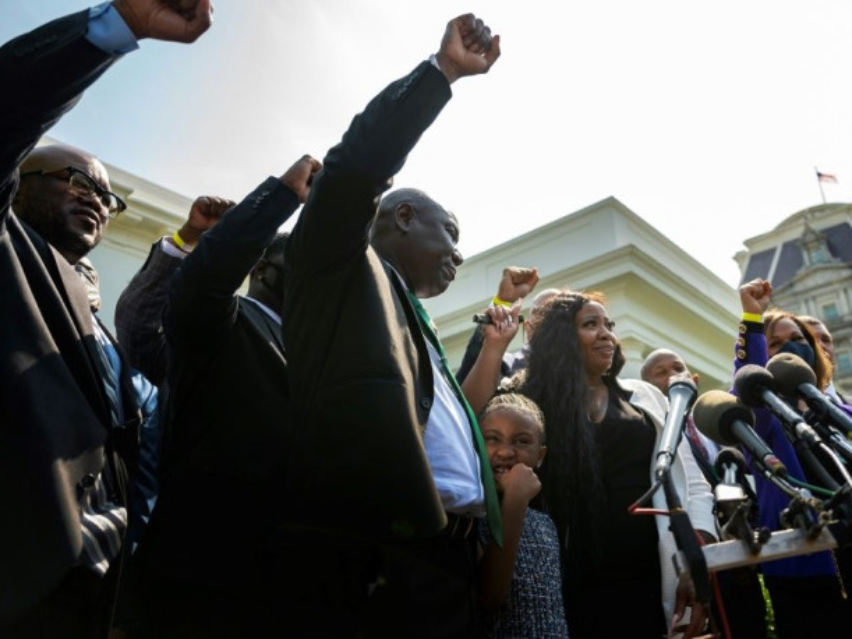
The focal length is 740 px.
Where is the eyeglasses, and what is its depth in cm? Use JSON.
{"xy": [85, 187], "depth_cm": 119.6}
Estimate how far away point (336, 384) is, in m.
0.954
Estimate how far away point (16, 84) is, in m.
0.798
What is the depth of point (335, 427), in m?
0.930
